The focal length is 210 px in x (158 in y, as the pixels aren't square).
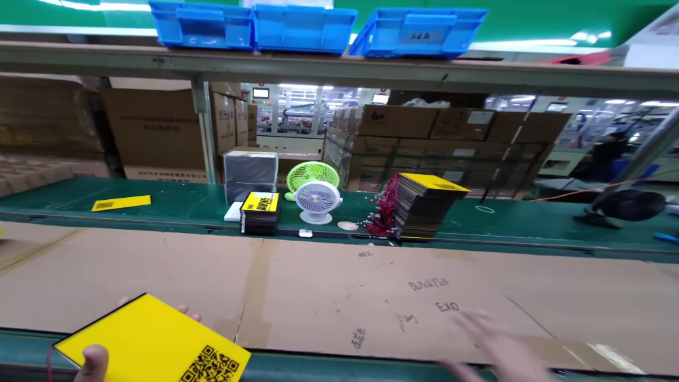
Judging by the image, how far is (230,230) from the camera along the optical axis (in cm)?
64.4

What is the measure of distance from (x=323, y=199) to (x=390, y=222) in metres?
0.26

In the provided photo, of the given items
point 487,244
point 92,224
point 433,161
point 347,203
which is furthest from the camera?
point 433,161

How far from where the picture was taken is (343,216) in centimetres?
85.4

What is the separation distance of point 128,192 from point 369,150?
121.3 centimetres

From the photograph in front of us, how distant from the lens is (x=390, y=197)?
76.9cm

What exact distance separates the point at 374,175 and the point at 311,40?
0.90 m

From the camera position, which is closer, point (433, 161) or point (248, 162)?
point (248, 162)

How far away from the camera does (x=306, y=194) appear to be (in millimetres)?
713

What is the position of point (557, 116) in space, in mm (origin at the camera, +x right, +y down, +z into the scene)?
(1024, -486, 1311)

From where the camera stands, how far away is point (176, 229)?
606 mm

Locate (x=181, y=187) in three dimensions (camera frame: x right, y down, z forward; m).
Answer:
(-0.784, -0.018, 0.918)

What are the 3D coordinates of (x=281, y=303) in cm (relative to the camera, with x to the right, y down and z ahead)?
(-12.0, 30.4, 43.2)

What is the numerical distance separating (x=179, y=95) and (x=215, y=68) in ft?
1.56

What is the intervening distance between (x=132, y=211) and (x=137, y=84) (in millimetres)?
830

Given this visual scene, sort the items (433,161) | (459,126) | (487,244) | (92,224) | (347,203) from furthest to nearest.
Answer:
1. (433,161)
2. (459,126)
3. (347,203)
4. (487,244)
5. (92,224)

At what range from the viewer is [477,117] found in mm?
1174

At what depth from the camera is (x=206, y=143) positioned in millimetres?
907

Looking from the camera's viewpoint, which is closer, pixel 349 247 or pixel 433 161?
pixel 349 247

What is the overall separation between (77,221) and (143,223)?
224mm

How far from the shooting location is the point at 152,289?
364 millimetres

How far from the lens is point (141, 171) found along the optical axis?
39.69 inches

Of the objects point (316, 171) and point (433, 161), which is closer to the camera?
point (316, 171)
